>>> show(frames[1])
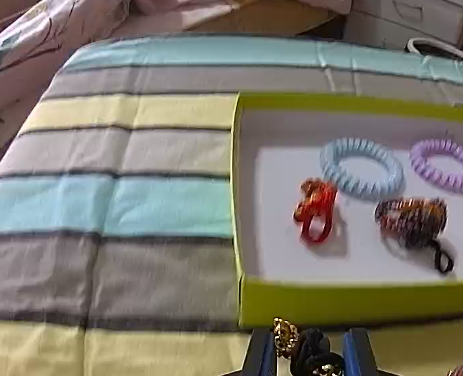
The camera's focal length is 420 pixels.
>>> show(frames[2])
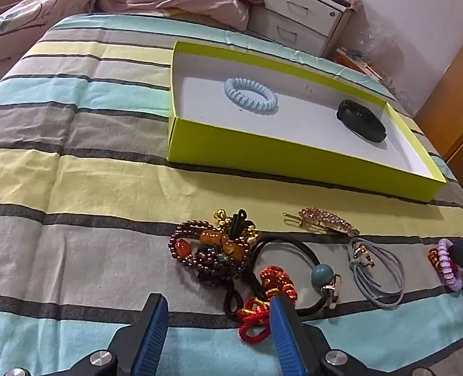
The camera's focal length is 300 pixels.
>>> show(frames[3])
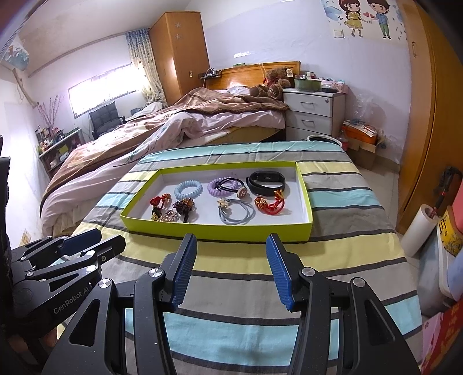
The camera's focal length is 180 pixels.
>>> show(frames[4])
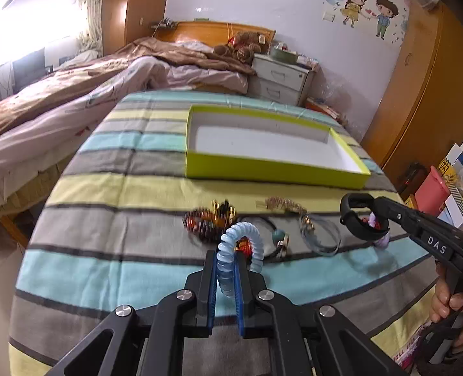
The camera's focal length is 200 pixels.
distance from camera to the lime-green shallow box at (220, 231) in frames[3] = 21 cm.
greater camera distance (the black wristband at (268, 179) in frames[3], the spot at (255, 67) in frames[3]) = The spot at (255, 67) in frames[3].
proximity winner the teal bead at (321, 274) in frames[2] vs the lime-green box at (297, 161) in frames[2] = The teal bead.
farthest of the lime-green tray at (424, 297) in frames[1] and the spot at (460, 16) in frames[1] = The spot at (460, 16) in frames[1].
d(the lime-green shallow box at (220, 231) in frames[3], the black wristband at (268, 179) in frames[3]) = 14 cm.
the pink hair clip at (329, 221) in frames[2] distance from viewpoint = 20 cm.
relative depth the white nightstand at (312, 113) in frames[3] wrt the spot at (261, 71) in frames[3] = -48 cm.
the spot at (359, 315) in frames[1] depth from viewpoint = 17 cm.
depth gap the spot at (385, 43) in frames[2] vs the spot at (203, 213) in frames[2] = 121 cm.
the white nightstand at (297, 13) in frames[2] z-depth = 114 cm.
